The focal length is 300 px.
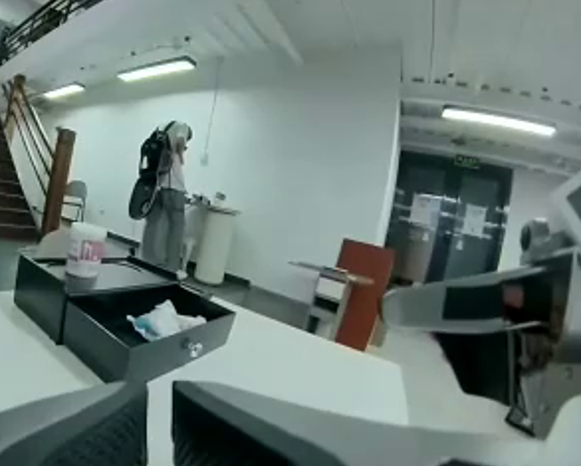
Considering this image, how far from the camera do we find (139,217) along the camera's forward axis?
7.991 ft

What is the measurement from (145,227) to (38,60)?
3.218 m

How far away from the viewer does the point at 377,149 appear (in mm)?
2955

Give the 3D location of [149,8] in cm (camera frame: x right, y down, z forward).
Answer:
(-114.6, -221.1, 227.8)

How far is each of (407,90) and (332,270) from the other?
2475 millimetres

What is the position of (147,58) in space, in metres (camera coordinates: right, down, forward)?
(-1.657, -2.321, 3.250)

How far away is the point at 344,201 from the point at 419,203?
284.9 centimetres

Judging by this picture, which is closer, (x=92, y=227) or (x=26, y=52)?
(x=92, y=227)

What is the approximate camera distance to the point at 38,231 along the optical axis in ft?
8.202

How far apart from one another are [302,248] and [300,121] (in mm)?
1282

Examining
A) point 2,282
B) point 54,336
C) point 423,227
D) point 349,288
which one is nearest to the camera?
point 54,336

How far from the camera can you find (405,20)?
2.489 meters

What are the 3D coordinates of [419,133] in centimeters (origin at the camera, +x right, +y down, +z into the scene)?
(210.8, -152.2, 494.7)

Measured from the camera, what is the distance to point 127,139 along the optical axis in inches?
141.29

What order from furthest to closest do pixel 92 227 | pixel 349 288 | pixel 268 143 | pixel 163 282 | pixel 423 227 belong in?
pixel 423 227, pixel 268 143, pixel 349 288, pixel 163 282, pixel 92 227

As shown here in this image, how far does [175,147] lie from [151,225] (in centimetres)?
77.9

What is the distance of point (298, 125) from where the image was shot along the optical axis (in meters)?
3.115

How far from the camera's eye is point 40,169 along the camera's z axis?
2.813 meters

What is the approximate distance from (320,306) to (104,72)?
4175 mm

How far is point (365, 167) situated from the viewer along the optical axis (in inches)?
116.97

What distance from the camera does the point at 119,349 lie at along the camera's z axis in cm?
25.2

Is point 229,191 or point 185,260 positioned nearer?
point 185,260

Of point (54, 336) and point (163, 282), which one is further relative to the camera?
point (163, 282)
